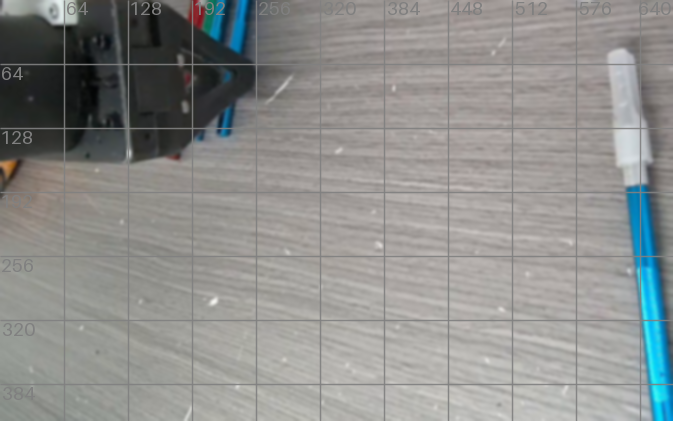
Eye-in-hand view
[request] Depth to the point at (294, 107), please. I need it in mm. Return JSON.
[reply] {"estimate_mm": 334}
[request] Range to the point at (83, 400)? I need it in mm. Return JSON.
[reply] {"estimate_mm": 445}
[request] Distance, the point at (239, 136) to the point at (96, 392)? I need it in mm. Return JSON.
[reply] {"estimate_mm": 188}
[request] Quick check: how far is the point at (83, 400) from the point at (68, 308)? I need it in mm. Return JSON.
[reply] {"estimate_mm": 66}
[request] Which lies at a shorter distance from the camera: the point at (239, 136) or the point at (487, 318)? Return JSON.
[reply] {"estimate": "point at (487, 318)"}
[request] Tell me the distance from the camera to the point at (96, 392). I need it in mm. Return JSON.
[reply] {"estimate_mm": 435}
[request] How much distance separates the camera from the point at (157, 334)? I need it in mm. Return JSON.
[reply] {"estimate_mm": 396}
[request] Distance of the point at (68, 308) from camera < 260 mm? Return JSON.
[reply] {"estimate": false}
